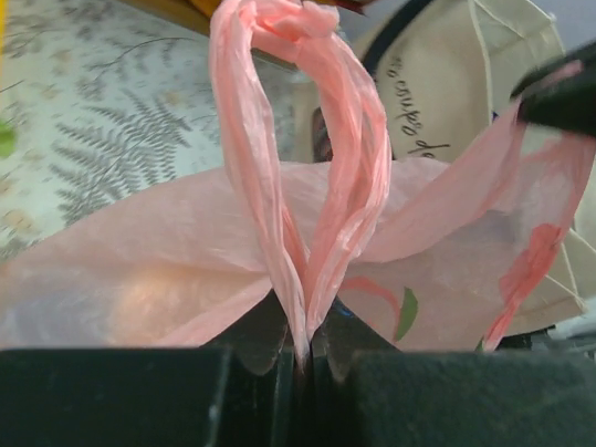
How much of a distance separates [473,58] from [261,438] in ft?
1.087

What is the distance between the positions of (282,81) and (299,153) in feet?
0.331

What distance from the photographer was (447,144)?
13.38 inches

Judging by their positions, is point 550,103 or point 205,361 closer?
point 205,361

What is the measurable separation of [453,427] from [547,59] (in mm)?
521

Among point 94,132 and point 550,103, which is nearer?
point 550,103

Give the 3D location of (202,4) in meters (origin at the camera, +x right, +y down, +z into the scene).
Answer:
(-0.097, -0.224, 0.443)

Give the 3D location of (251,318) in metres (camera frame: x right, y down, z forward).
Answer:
(-0.010, 0.021, 0.097)

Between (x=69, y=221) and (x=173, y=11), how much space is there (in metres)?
0.253

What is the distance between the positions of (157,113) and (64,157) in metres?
0.099

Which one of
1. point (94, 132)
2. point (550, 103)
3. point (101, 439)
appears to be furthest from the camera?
point (94, 132)

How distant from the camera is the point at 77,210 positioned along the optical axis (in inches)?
13.12

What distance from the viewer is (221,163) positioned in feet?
1.428

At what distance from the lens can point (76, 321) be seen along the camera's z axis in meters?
0.245

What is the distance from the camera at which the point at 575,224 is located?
14.47 inches

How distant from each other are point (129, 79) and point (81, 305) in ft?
0.779

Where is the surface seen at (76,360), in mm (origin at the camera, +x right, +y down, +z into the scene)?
(-17, 11, 34)

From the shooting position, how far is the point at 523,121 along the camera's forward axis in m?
0.158

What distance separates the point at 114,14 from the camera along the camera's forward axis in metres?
0.413

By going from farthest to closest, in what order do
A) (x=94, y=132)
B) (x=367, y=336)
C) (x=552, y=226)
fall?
(x=94, y=132), (x=552, y=226), (x=367, y=336)

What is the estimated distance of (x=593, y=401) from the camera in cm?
3.1

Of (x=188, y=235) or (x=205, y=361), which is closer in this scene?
(x=205, y=361)

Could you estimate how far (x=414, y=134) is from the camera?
356mm
